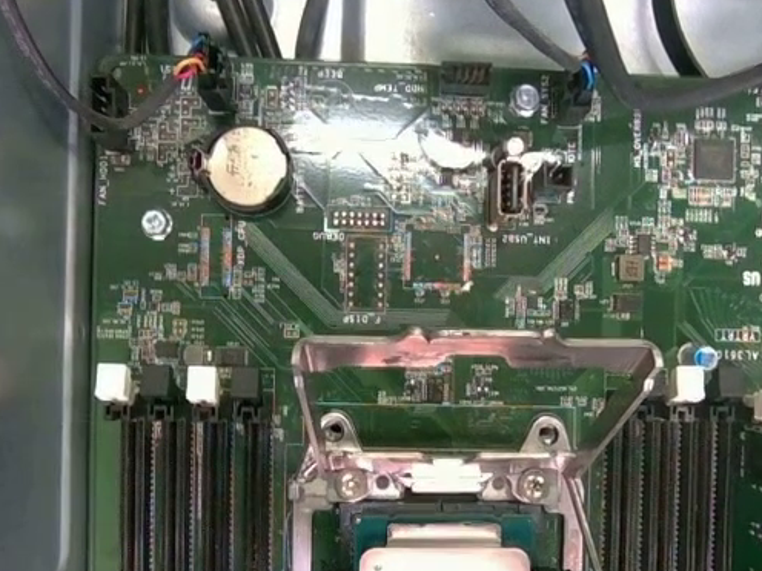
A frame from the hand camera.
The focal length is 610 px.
3D dist the round silver coin battery seen at x=246, y=163 to the silver hinged load plate seen at x=466, y=355 = 74 mm
the round silver coin battery range from camera = 151 mm
the silver hinged load plate camera depth = 162 mm
the round silver coin battery grip opening = 23 mm
